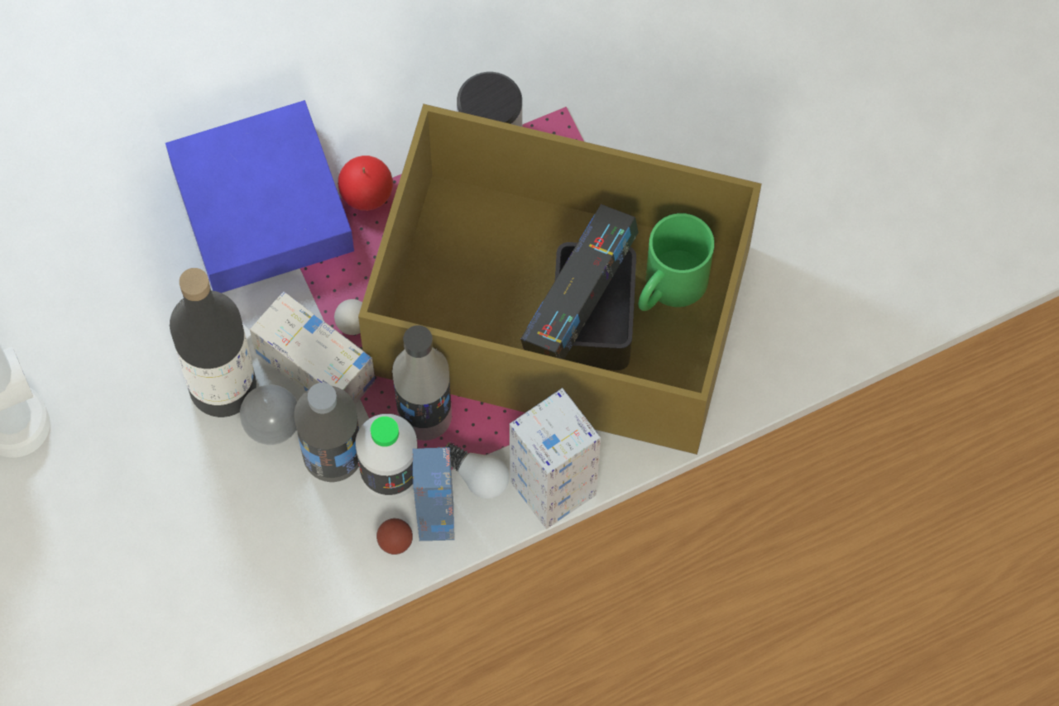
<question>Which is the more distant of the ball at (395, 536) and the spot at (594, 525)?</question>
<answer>spot at (594, 525)</answer>
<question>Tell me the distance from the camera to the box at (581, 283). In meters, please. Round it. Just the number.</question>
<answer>3.1</answer>
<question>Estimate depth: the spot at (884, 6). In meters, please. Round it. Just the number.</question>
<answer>3.4</answer>
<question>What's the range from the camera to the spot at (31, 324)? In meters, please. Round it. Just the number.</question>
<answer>3.2</answer>
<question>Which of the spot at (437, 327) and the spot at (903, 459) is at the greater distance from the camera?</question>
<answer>spot at (903, 459)</answer>
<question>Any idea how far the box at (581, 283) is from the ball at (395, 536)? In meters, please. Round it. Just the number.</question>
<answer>0.3</answer>
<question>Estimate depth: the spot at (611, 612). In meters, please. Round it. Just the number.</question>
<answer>3.9</answer>
